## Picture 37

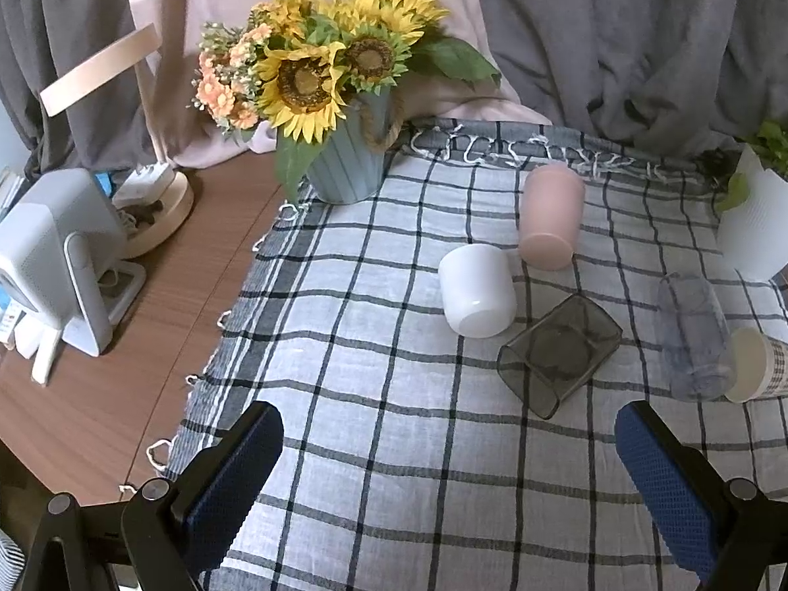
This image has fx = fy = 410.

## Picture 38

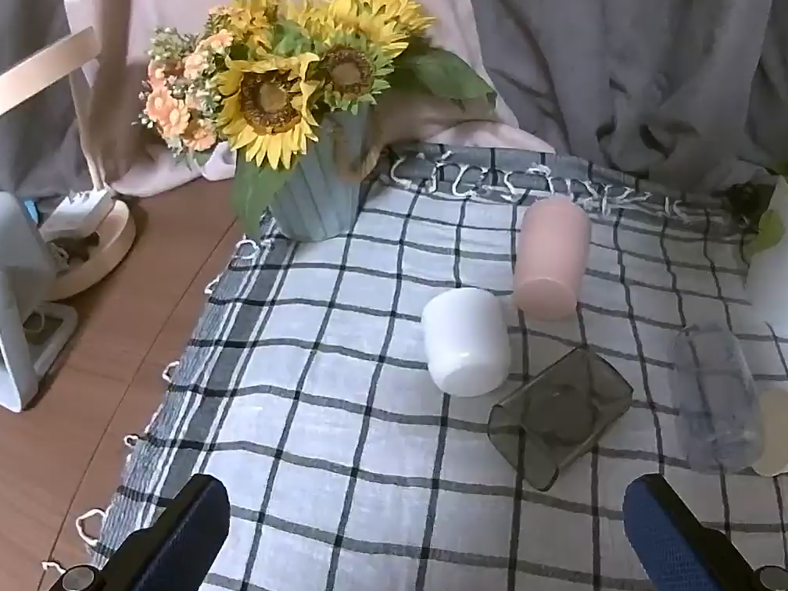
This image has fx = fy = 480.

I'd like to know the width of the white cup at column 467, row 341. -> 6.4 cm
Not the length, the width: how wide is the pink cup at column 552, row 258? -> 6.5 cm
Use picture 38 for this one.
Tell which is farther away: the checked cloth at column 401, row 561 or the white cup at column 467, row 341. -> The white cup
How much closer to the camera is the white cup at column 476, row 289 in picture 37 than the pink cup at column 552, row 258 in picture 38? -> 7.0 cm
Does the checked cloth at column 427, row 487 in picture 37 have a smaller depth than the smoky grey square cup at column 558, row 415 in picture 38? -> Yes
